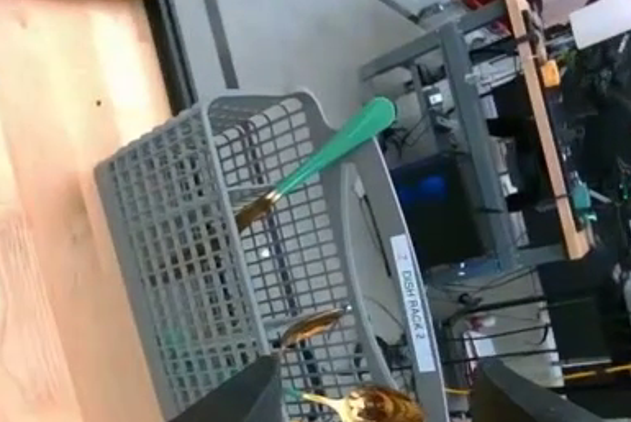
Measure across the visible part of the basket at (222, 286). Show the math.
Real span ≈ 21.9 cm
Edges: (138, 323), (409, 247)
Span in pixels = sqrt((409 - 138)^2 + (323 - 247)^2) = 281 px
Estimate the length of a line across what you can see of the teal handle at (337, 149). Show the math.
Real span ≈ 10.0 cm
Edges: (285, 195), (392, 102)
Span in pixels = sqrt((392 - 285)^2 + (195 - 102)^2) = 142 px
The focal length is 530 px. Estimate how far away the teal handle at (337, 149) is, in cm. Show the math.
Distance = focal length * real span / span in pixels = 530 * 10.0 / 142 = 37.3 cm
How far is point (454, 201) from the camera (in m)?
2.292
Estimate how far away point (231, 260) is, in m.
0.357
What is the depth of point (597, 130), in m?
2.643
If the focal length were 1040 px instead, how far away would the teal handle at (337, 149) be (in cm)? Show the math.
Distance = focal length * real span / span in pixels = 1040 * 10.0 / 142 = 73.2 cm
